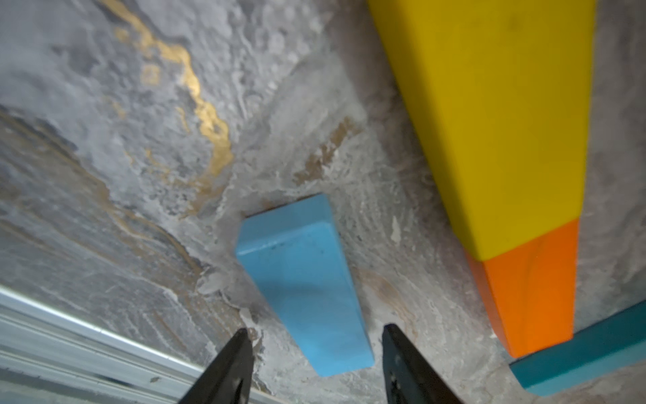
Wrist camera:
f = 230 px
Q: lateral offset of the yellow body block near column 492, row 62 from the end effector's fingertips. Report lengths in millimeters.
right: 32
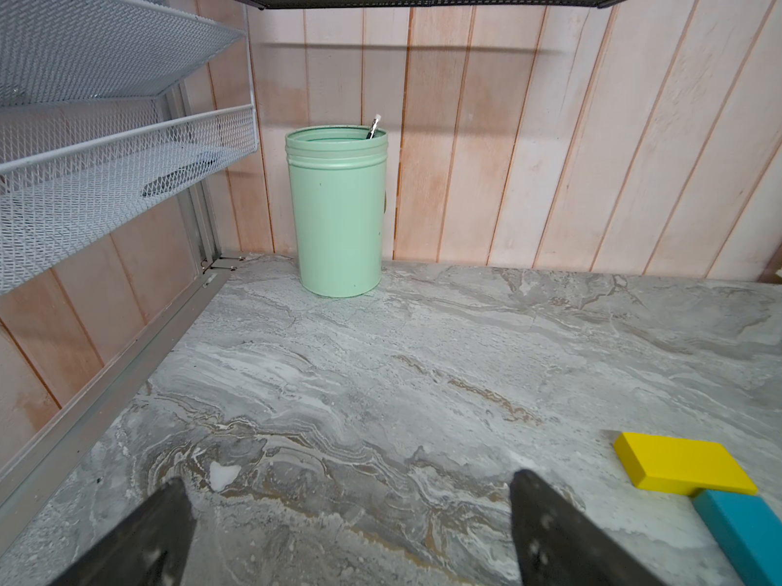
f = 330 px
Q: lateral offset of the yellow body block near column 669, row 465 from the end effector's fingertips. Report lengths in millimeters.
right: 204
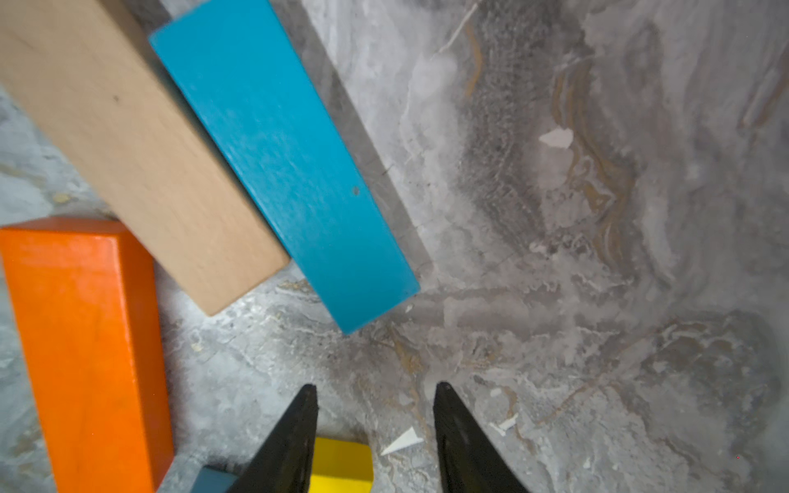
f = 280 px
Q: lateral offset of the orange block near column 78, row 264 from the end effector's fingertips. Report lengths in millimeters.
left: 80
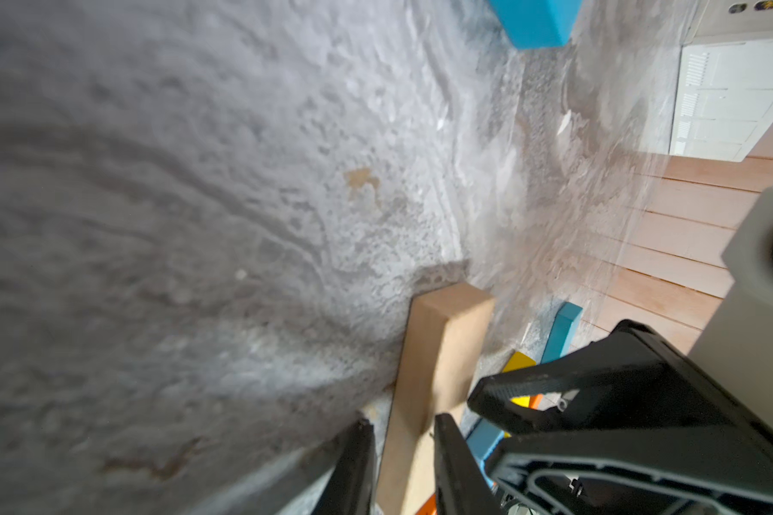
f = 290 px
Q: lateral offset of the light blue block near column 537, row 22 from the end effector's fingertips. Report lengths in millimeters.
right: 32
